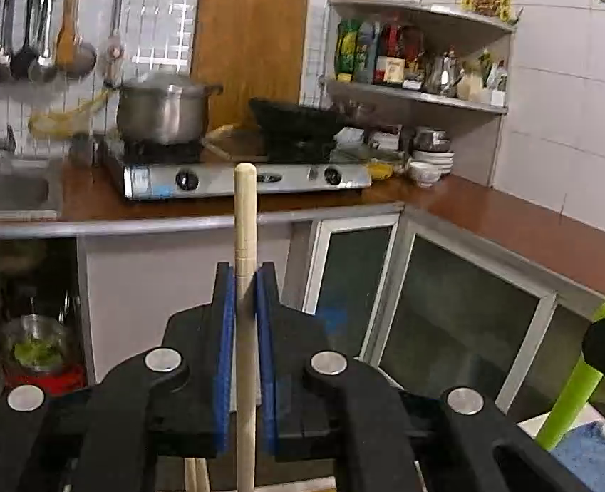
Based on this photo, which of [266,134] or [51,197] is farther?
[266,134]

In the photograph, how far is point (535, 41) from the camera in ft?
4.50

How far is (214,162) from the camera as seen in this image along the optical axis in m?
1.06

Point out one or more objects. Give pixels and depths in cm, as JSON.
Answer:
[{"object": "chopstick", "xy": [245, 228], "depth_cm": 12.9}]

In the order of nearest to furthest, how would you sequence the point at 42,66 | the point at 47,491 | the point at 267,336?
the point at 47,491
the point at 267,336
the point at 42,66

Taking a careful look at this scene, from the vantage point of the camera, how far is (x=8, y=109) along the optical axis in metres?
1.05

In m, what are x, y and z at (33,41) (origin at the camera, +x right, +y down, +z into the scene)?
(-0.764, -0.565, 0.983)

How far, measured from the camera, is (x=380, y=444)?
68 mm

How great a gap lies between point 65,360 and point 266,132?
2.886 feet

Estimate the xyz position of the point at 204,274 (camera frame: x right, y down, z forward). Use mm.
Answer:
(-244, 76, 1097)

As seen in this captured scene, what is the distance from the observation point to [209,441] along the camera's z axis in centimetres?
7.2

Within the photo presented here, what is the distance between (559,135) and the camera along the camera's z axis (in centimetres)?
137.3

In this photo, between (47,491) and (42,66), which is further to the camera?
(42,66)

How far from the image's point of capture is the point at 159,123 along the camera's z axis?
1.01 m

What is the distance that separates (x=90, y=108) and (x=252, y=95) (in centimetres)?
57.7

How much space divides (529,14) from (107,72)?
5.043ft

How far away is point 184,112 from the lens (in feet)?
3.38

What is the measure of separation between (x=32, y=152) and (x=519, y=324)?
146.5 centimetres
